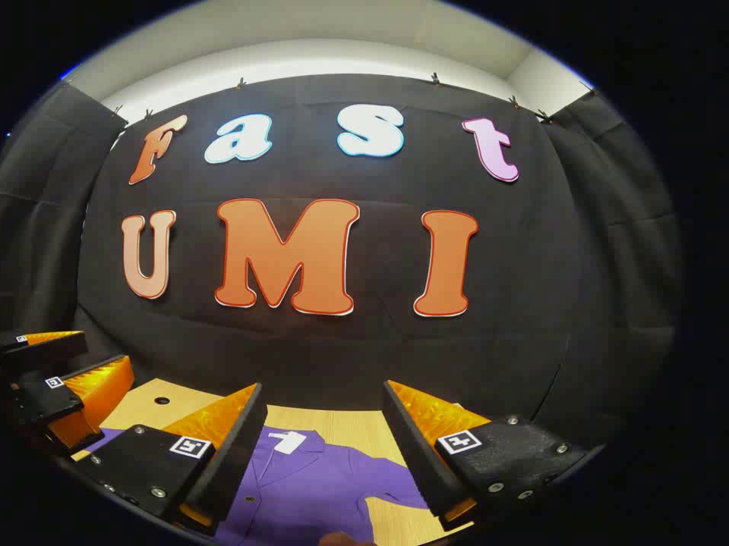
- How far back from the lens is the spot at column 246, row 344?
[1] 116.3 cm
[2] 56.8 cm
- 2
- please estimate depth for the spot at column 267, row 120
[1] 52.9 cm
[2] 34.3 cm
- 1
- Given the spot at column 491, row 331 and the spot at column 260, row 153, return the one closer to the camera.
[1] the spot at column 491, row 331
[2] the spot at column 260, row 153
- 2
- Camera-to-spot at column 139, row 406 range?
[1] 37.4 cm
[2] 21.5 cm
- 1
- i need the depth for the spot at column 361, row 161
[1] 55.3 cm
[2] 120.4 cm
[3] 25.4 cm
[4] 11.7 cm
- 1
